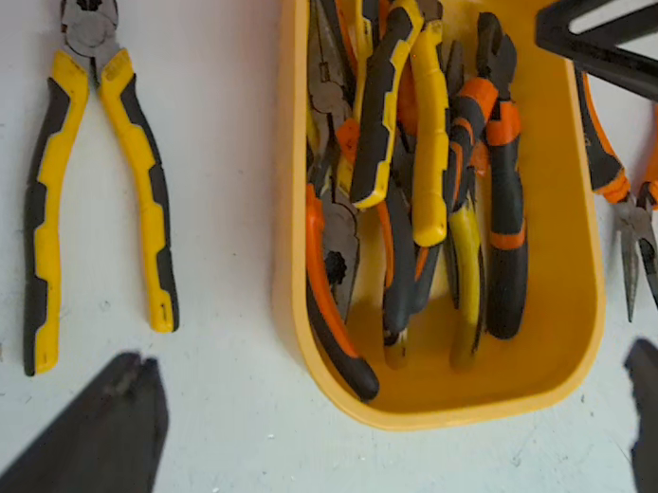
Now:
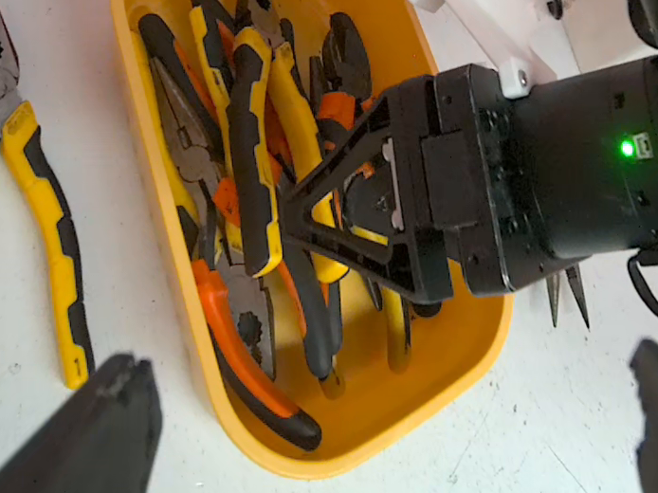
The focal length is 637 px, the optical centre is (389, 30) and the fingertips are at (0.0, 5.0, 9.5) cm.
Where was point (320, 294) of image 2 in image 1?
[411, 256]
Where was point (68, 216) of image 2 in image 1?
[159, 165]
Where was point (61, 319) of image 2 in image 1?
[149, 264]
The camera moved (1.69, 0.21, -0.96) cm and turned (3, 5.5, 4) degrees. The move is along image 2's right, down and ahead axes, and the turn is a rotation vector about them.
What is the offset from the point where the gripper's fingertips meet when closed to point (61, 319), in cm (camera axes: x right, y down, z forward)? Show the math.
Same point in image 1: (149, 264)
Lens distortion: small
With the camera's turn undone = (149, 264) rotated by (-3, -5.5, -4) degrees = (90, 333)
Disparity in x = 90 - 61 = 29 px
Pixels from centre = 90 - 389 = -299 px
Depth = (focal length · move right - pixels from centre · move ahead) / disparity = (637 · 1.69 - (-299) · (-0.96)) / 29 = (1076.53 - 287.04) / 29 = 789.49 / 29 = 27.2 cm
Right of the camera ≈ -14.0 cm
Down from the camera ≈ 11.7 cm
From the fingertips = (right, down, depth) - fingertips = (-14.0, 11.7, 27.2) - (0.0, 5.0, 9.5) = (-14.0, 6.7, 17.7) cm
Is that point where the fingertips would close? no
